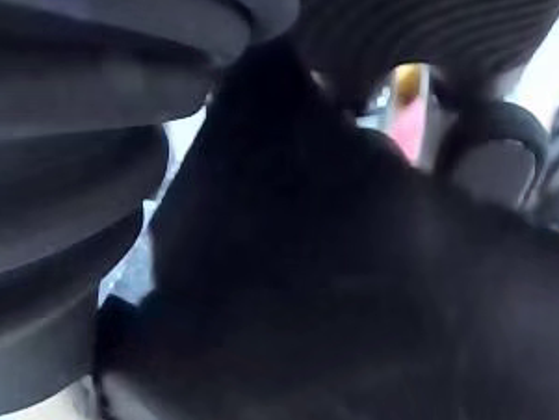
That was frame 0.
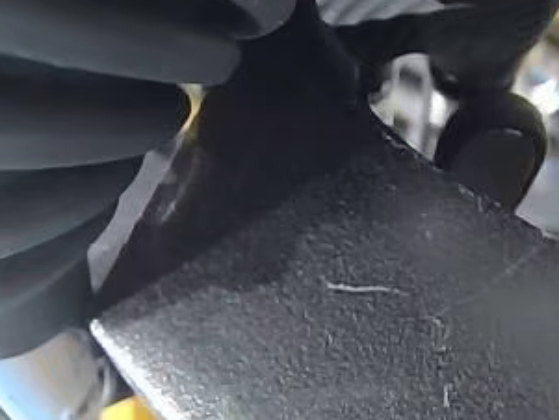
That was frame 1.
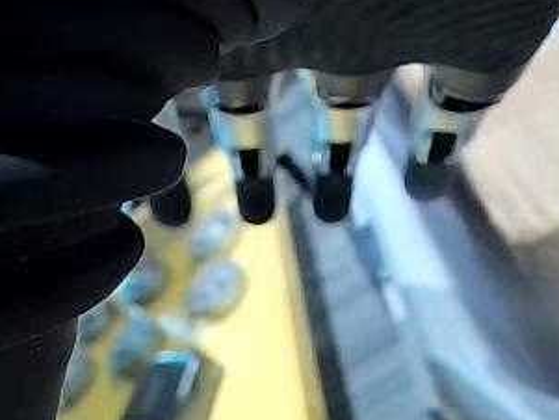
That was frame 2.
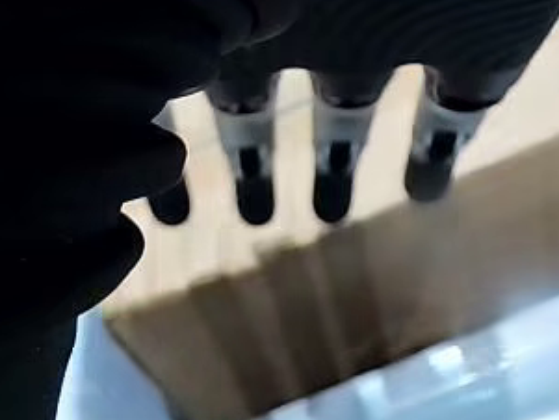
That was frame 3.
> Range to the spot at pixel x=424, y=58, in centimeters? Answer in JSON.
{"estimate_cm": 9.9}
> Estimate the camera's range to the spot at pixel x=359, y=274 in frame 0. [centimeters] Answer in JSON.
{"estimate_cm": 8.7}
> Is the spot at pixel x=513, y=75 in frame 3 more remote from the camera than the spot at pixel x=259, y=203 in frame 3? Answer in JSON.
{"estimate": false}
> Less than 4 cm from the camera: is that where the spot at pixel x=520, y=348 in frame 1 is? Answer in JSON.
{"estimate": false}
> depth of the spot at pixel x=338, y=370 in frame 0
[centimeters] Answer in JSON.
{"estimate_cm": 8.1}
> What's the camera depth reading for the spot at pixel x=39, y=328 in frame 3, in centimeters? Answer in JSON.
{"estimate_cm": 6.0}
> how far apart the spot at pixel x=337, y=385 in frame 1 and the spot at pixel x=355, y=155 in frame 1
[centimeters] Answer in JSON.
{"estimate_cm": 3.1}
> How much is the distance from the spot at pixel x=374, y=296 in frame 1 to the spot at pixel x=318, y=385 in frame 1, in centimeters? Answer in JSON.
{"estimate_cm": 1.3}
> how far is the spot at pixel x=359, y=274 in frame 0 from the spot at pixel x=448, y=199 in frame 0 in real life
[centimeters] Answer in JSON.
{"estimate_cm": 1.8}
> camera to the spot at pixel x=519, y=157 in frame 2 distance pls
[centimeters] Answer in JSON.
{"estimate_cm": 17.4}
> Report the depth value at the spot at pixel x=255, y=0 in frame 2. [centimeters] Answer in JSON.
{"estimate_cm": 6.5}
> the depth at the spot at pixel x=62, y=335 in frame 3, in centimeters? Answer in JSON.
{"estimate_cm": 6.7}
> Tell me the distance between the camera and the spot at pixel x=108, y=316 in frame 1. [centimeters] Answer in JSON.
{"estimate_cm": 7.9}
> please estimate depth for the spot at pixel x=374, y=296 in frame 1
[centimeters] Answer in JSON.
{"estimate_cm": 6.7}
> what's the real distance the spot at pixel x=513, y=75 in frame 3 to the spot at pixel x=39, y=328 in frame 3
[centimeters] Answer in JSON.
{"estimate_cm": 9.2}
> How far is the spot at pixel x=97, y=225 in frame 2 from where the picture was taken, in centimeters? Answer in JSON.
{"estimate_cm": 6.6}
